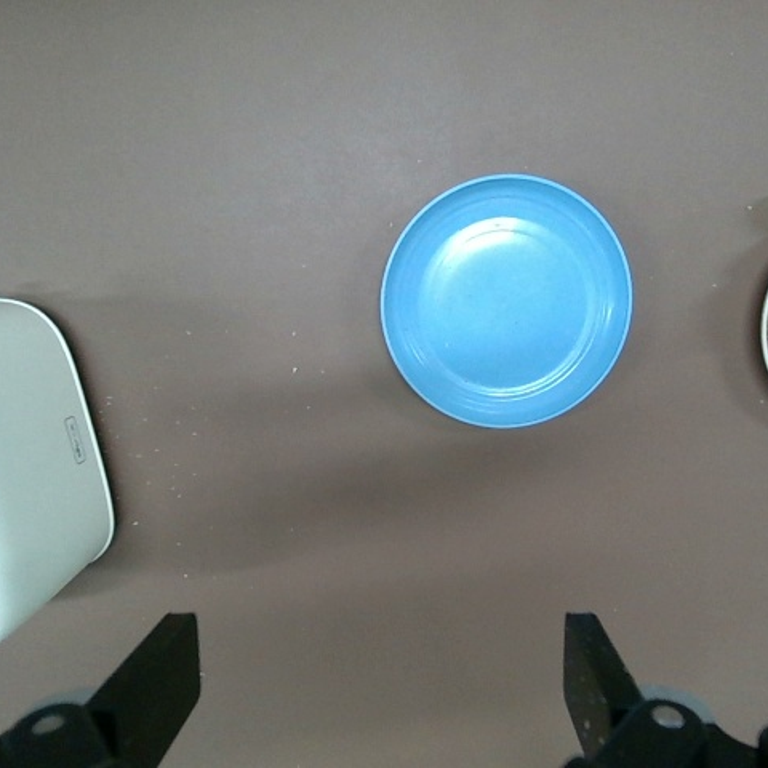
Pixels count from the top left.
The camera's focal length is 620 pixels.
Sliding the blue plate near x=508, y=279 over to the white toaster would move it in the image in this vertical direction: down.
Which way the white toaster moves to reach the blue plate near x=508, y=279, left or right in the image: right.
